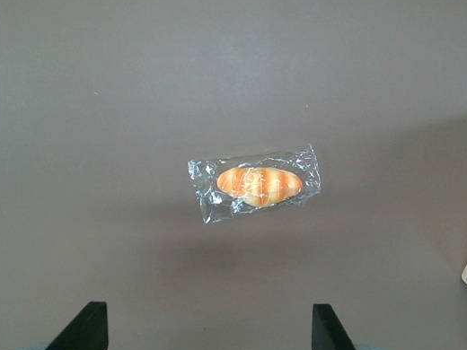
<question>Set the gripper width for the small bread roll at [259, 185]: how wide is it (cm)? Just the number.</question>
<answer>6</answer>
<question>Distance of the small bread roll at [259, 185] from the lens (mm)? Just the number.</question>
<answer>507</answer>
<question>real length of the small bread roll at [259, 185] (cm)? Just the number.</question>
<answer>12</answer>
